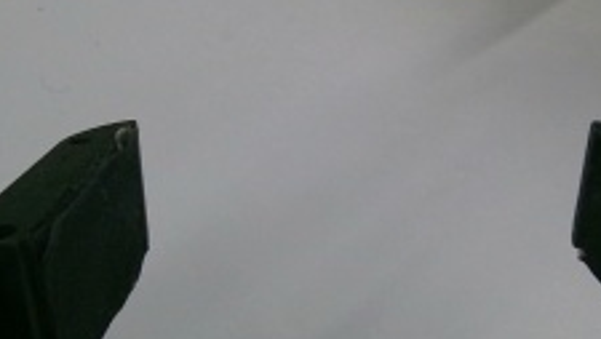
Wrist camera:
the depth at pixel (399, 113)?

In camera coordinates, pixel (399, 113) has a depth of 0.283 metres.

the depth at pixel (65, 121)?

In camera coordinates, pixel (65, 121) has a depth of 0.261 metres.

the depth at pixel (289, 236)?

In camera coordinates, pixel (289, 236) has a depth of 0.236 metres.

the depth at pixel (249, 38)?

In camera coordinates, pixel (249, 38) has a depth of 0.305 metres.

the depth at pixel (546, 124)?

In camera coordinates, pixel (546, 124) has a depth of 0.289 metres.

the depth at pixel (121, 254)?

In camera coordinates, pixel (121, 254) has a depth of 0.093 metres.

